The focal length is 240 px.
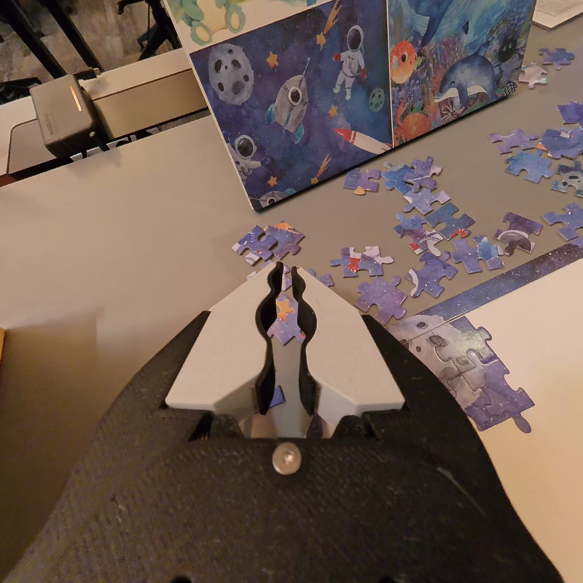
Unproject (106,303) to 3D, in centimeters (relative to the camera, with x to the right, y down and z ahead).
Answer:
(-15.5, 1.0, 20.6)

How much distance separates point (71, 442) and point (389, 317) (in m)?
0.236

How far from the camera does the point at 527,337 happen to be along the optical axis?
0.166 metres

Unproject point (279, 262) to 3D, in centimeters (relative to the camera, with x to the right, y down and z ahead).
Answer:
(-0.8, -1.8, 15.0)

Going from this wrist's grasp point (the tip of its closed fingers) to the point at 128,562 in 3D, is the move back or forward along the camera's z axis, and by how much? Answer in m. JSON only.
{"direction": "back", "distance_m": 0.115}

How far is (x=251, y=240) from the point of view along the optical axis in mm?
216

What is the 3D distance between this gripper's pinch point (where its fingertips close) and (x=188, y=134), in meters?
0.243

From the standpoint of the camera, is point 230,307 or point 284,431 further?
point 284,431

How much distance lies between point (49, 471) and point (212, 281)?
0.163m

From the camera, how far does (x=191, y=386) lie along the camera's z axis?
68 mm

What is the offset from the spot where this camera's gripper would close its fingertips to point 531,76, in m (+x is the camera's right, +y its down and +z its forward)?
(0.263, -0.221, 0.116)

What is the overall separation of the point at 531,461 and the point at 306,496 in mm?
174

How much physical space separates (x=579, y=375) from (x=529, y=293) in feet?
0.188

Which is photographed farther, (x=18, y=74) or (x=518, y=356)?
(x=18, y=74)

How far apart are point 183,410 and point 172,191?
248mm

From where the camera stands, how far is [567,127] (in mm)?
235

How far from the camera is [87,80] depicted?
1.142ft

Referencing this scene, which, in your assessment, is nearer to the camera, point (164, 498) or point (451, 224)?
point (164, 498)

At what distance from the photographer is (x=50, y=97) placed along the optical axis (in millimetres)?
300

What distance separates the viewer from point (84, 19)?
82.71 inches

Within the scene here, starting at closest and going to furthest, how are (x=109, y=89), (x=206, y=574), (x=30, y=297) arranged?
(x=206, y=574) < (x=30, y=297) < (x=109, y=89)

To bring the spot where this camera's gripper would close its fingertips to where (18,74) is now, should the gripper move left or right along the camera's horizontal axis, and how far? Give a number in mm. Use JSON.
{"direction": "left", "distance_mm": 2012}

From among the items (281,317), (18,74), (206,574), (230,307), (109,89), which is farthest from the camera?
(18,74)

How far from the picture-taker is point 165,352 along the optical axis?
79 mm

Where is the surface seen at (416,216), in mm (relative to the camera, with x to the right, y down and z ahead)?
(108, -65, 212)

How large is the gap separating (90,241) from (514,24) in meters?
0.436

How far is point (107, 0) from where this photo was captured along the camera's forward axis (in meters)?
2.213
